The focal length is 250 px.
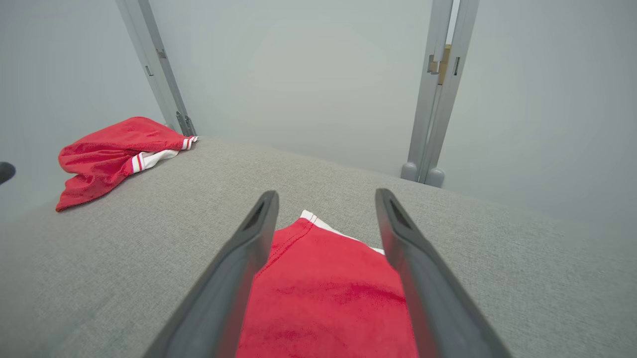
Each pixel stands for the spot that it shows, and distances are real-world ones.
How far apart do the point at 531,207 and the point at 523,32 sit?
0.38 m

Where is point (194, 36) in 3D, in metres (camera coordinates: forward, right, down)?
(0.831, -0.426, -0.486)

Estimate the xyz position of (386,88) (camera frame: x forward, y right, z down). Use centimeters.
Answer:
(59.5, 16.7, -21.7)

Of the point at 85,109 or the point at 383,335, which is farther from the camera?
the point at 85,109

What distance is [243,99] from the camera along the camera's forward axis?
0.86 m

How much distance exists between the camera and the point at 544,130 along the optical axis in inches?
18.70

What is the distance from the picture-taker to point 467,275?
0.23 meters

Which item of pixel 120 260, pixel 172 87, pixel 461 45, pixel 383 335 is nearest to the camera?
pixel 383 335

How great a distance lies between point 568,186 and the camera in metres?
0.50

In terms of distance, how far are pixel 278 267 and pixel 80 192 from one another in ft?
1.22

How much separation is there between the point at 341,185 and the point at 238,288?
0.31m

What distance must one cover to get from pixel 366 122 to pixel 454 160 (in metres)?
0.24

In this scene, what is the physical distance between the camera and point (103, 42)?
2.477 ft

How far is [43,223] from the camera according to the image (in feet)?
1.13

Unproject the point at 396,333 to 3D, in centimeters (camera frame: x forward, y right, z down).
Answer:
(15.8, 5.1, 10.2)

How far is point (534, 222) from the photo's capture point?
11.78 inches

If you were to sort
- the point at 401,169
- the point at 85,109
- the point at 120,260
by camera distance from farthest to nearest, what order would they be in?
1. the point at 85,109
2. the point at 401,169
3. the point at 120,260

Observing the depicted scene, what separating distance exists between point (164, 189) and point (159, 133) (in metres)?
0.19

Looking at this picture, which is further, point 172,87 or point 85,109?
point 172,87

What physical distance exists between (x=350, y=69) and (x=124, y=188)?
1.773 feet

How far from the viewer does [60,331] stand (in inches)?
8.47

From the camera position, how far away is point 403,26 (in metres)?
0.51
